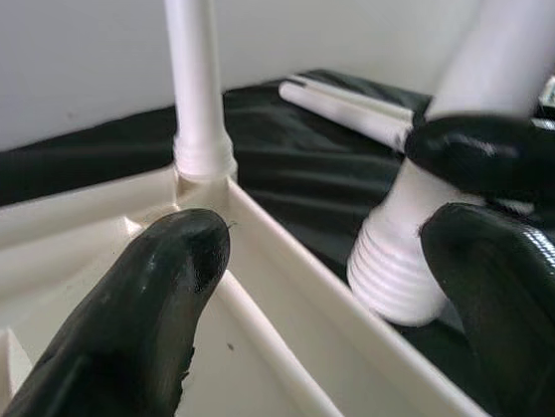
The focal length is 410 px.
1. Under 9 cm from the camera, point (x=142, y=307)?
yes
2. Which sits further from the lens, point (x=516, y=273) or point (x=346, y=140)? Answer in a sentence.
That's point (x=346, y=140).
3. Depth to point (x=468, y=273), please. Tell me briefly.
8.0 cm, roughly.
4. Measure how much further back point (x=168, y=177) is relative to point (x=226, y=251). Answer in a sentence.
I'd say 23.7 cm.
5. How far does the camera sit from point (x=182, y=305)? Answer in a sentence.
It's roughly 7.4 cm from the lens.
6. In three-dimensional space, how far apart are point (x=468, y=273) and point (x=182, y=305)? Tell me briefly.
Close to 5.7 cm.
